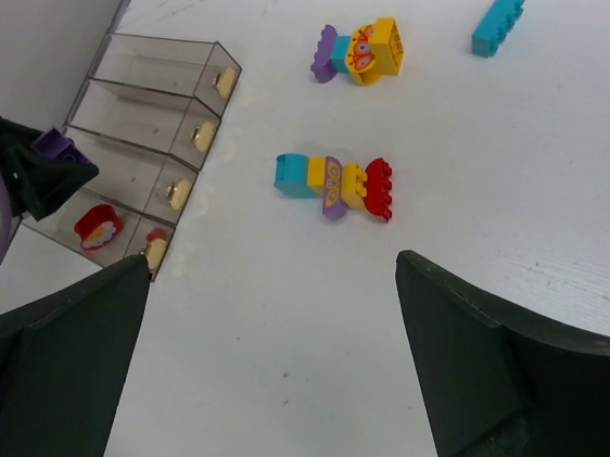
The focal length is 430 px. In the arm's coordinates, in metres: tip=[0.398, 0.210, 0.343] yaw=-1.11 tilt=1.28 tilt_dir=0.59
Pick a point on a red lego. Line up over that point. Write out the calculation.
Red lego: pixel (377, 202)
Spot straight below the gripper: (410, 333)
Error right in the image ≈ -0.013 m
Error up in the image ≈ 0.125 m
Image right, in the arm's axes = (cos(yaw), sin(yaw)) = (cos(-1.11), sin(-1.11)) = (0.445, -0.896)
Image up, in the arm's axes = (-sin(yaw), cos(yaw)) = (0.896, 0.445)
Move = error right × image right + error up × image up = -0.013 × (0.445, -0.896) + 0.125 × (0.896, 0.445) = (0.106, 0.067) m
Target = tip + move = (0.398, 0.210) + (0.106, 0.067) = (0.504, 0.277) m
Length of the move = √(0.106² + 0.067²) = 0.125 m
Lined up before moving (within 0.02 m)? 0.125 ≥ 0.02, so no
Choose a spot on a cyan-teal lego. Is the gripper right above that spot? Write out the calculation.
Cyan-teal lego: pixel (505, 12)
Spot straight below the gripper: (410, 333)
Error right in the image ≈ 0.137 m
Error up in the image ≈ 0.304 m
Image right, in the arm's axes = (cos(yaw), sin(yaw)) = (cos(-1.11), sin(-1.11)) = (0.445, -0.896)
Image up, in the arm's axes = (-sin(yaw), cos(yaw)) = (0.896, 0.445)
Move = error right × image right + error up × image up = 0.137 × (0.445, -0.896) + 0.304 × (0.896, 0.445) = (0.333, 0.013) m
Target = tip + move = (0.398, 0.210) + (0.333, 0.013) = (0.731, 0.223) m
Length of the move = √(0.333² + 0.013²) = 0.333 m
Lined up (within 0.02 m)? 0.333 ≥ 0.02, so no
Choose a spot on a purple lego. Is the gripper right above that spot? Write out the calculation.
Purple lego: pixel (323, 70)
Spot straight below the gripper: (410, 333)
Error right in the image ≈ -0.061 m
Error up in the image ≈ 0.302 m
Image right, in the arm's axes = (cos(yaw), sin(yaw)) = (cos(-1.11), sin(-1.11)) = (0.445, -0.896)
Image up, in the arm's axes = (-sin(yaw), cos(yaw)) = (0.896, 0.445)
Move = error right × image right + error up × image up = -0.061 × (0.445, -0.896) + 0.302 × (0.896, 0.445) = (0.243, 0.189) m
Target = tip + move = (0.398, 0.210) + (0.243, 0.189) = (0.641, 0.399) m
Length of the move = √(0.243² + 0.189²) = 0.308 m
Lined up (within 0.02 m)? 0.308 ≥ 0.02, so no
